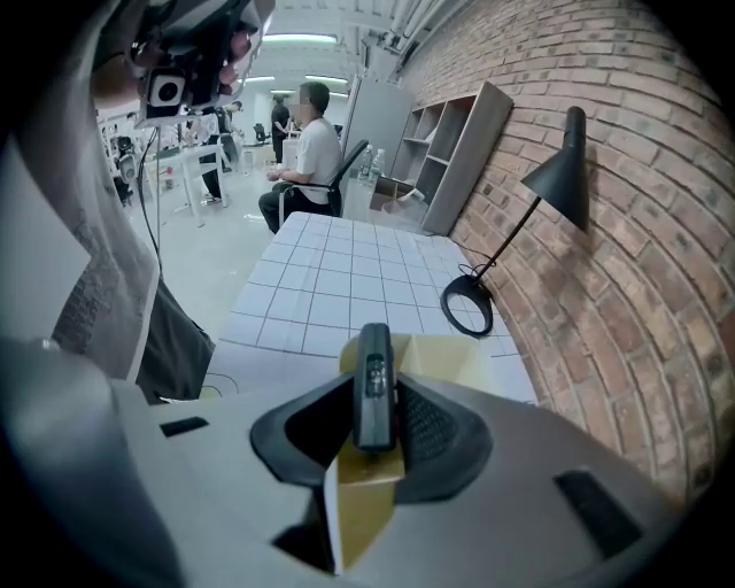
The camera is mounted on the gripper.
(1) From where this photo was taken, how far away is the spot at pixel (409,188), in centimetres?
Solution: ~73.7 cm
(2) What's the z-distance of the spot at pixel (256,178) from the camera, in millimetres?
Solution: ~2742 mm
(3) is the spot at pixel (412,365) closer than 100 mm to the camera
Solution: No
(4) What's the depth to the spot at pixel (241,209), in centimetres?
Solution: ~186.5 cm
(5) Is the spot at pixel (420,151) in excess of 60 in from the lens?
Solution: No
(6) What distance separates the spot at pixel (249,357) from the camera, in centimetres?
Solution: ~20.5 cm
